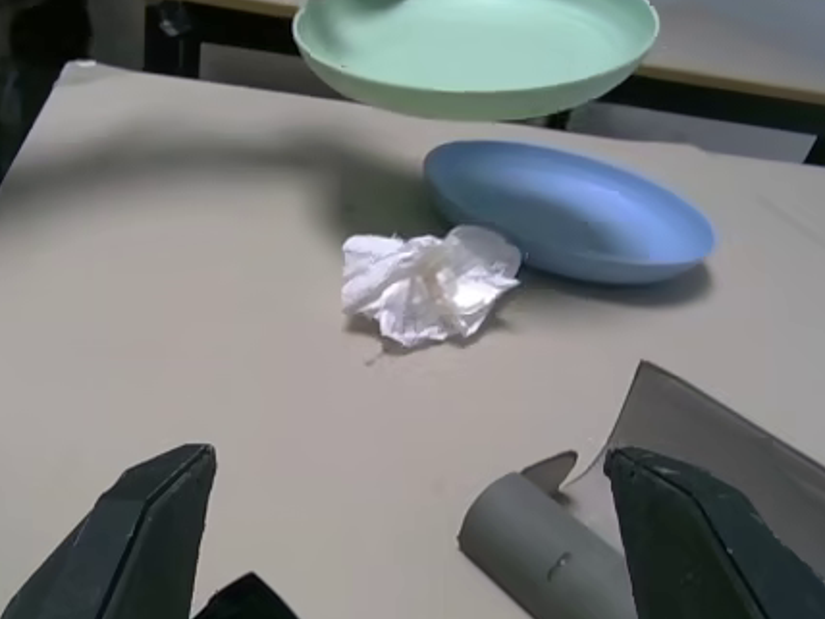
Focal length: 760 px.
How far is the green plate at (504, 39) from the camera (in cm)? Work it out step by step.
True span ≈ 18.2 cm
Opposite edges: (293, 31), (649, 46)
Apparent span = √((649 - 293)² + (46 - 31)²) = 356 px
Depth = focal length · true span / apparent span = 760 · 18.2 / 356 = 38.9 cm
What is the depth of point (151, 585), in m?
0.095
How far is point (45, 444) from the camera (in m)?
0.254
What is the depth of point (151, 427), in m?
0.272
